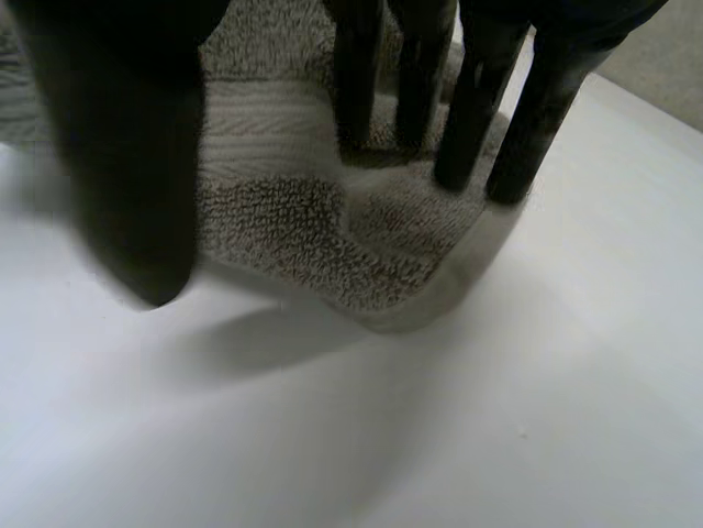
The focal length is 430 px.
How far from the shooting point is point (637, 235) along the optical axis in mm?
286

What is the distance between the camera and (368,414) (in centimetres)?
15.4

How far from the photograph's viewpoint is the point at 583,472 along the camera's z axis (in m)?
0.15

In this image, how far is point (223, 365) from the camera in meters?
0.16

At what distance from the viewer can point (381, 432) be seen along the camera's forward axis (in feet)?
0.49

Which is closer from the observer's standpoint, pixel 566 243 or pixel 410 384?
pixel 410 384

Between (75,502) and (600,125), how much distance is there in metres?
0.53

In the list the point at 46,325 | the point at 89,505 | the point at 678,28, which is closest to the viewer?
the point at 89,505

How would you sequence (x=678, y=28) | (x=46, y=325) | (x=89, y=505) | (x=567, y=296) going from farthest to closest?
(x=678, y=28), (x=567, y=296), (x=46, y=325), (x=89, y=505)

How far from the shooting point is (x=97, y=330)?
0.16 meters

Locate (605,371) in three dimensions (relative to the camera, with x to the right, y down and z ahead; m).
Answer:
(0.112, 0.048, 0.186)

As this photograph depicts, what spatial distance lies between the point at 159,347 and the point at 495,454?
0.13 metres

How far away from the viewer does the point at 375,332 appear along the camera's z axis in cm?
17.6

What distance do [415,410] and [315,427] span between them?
37mm

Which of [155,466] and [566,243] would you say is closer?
[155,466]

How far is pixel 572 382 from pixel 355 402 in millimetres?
93

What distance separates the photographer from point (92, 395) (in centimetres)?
14.4

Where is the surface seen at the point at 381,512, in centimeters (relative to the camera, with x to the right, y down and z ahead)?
(1.1, 7.8, 13.4)

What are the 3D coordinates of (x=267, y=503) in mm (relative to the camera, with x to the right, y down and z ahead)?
(-24, 74, 131)

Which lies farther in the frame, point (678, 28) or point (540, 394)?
point (678, 28)

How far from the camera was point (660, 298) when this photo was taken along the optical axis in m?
0.23
